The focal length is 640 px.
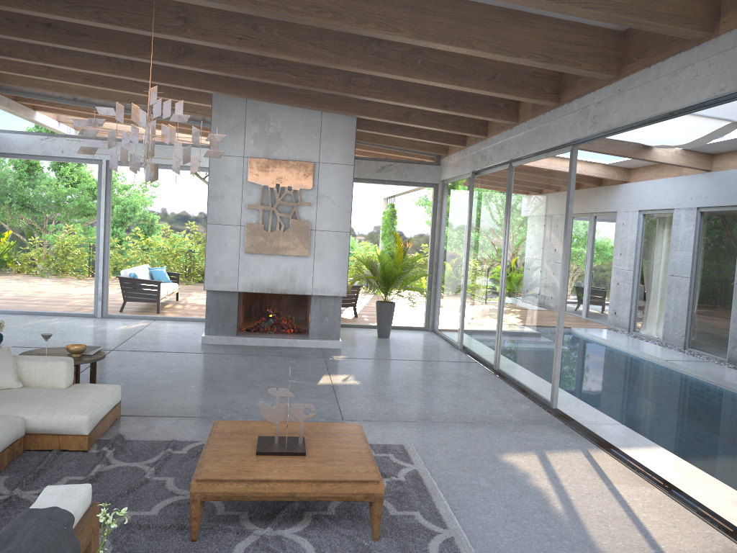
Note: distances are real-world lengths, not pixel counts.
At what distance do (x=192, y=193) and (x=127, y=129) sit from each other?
1.50 meters

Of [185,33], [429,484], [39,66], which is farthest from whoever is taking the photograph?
[39,66]

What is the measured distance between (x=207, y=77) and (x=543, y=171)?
4.43m

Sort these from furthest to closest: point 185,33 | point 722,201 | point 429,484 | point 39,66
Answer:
point 722,201 > point 39,66 > point 185,33 > point 429,484

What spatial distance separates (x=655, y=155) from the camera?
10.6 m

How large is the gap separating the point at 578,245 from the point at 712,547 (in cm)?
1240

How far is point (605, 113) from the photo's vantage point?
5576mm

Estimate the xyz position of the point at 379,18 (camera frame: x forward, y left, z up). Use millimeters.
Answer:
(5037, -88, 2036)

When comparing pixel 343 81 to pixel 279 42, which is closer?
pixel 279 42

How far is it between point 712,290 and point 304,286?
6775mm

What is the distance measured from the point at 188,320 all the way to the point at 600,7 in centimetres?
881

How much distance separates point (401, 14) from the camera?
199 inches

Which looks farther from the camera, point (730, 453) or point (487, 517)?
point (730, 453)

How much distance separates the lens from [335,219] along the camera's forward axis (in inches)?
364

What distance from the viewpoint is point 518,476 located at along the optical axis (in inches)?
185

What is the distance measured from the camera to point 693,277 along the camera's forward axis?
11.0m

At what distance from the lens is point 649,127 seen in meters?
8.95

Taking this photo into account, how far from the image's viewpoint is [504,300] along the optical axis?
8.29 meters

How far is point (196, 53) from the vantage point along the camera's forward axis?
712 cm

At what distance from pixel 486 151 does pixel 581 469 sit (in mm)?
5131

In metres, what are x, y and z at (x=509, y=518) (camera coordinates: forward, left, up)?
(3.97, -0.88, -1.50)

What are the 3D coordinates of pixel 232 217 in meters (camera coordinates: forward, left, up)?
(9.05, 1.93, 0.83)

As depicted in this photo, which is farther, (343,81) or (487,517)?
(343,81)
